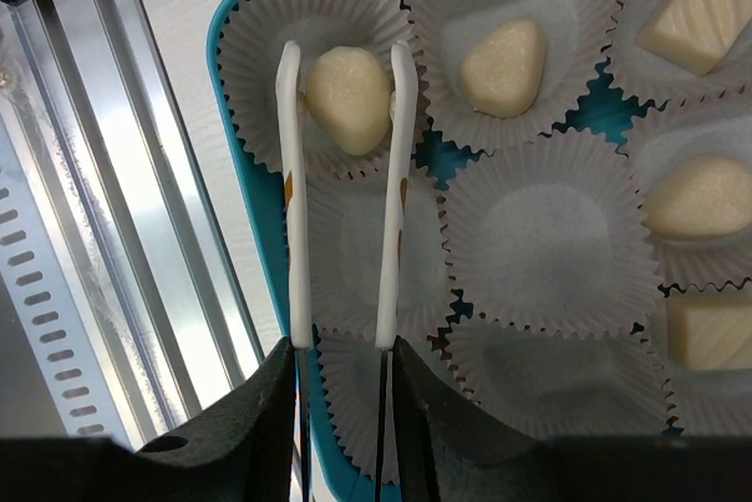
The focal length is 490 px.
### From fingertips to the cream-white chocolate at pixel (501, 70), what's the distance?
about 109 millimeters

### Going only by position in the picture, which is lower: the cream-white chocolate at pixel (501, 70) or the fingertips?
the fingertips

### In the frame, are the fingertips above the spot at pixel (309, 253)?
no

